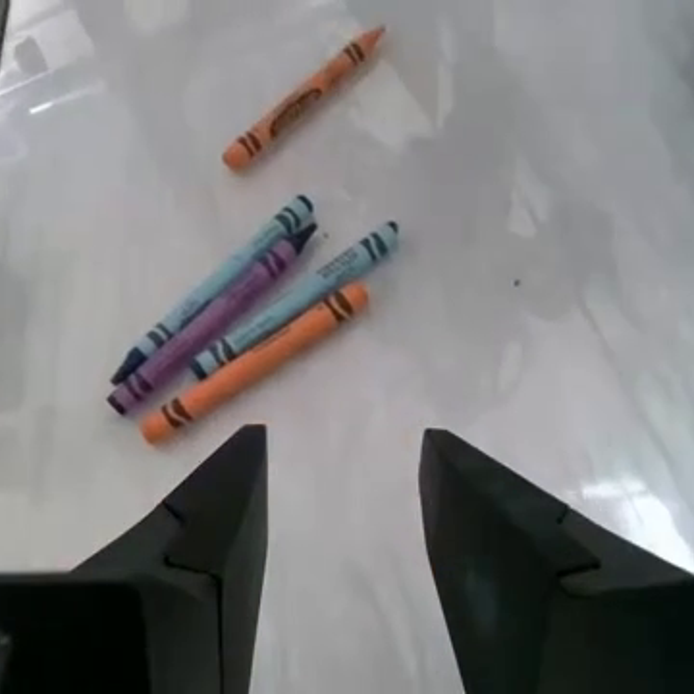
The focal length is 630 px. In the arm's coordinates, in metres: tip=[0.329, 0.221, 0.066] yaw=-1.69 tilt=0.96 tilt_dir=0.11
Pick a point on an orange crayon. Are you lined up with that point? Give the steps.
Orange crayon: at (309, 328)
Going straight down, the gripper lands at: (399, 548)
Error right in the picture ~ -0.020 m
Error up in the picture ~ 0.069 m
Picture right, in the arm's axes = (cos(yaw), sin(yaw)) = (cos(-1.69), sin(-1.69)) = (-0.119, -0.993)
Picture up, in the arm's axes = (-sin(yaw), cos(yaw)) = (0.993, -0.119)
Move = error right * picture right + error up * picture up = -0.020 * (-0.119, -0.993) + 0.069 * (0.993, -0.119) = (0.071, 0.012) m
Goal = tip + move = (0.329, 0.221) + (0.071, 0.012) = (0.400, 0.233) m
Length of the move = sqrt(0.071**2 + 0.012**2) = 0.072 m
Lined up (within 0.02 m)? 0.072 >= 0.02, so no
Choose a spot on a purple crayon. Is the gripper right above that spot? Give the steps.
Purple crayon: at (164, 365)
Going straight down, the gripper lands at: (399, 548)
Error right in the picture ~ -0.069 m
Error up in the picture ~ 0.064 m
Picture right, in the arm's axes = (cos(yaw), sin(yaw)) = (cos(-1.69), sin(-1.69)) = (-0.119, -0.993)
Picture up, in the arm's axes = (-sin(yaw), cos(yaw)) = (0.993, -0.119)
Move = error right * picture right + error up * picture up = -0.069 * (-0.119, -0.993) + 0.064 * (0.993, -0.119) = (0.072, 0.061) m
Goal = tip + move = (0.329, 0.221) + (0.072, 0.061) = (0.401, 0.282) m
Length of the move = sqrt(0.072**2 + 0.061**2) = 0.094 m
Lined up (within 0.02 m)? 0.094 >= 0.02, so no
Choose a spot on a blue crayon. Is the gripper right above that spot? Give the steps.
Blue crayon: at (292, 214)
Going straight down, the gripper lands at: (399, 548)
Error right in the picture ~ -0.024 m
Error up in the picture ~ 0.115 m
Picture right, in the arm's axes = (cos(yaw), sin(yaw)) = (cos(-1.69), sin(-1.69)) = (-0.119, -0.993)
Picture up, in the arm's axes = (-sin(yaw), cos(yaw)) = (0.993, -0.119)
Move = error right * picture right + error up * picture up = -0.024 * (-0.119, -0.993) + 0.115 * (0.993, -0.119) = (0.117, 0.010) m
Goal = tip + move = (0.329, 0.221) + (0.117, 0.010) = (0.446, 0.231) m
Length of the move = sqrt(0.117**2 + 0.010**2) = 0.117 m
Lined up (within 0.02 m)? 0.117 >= 0.02, so no
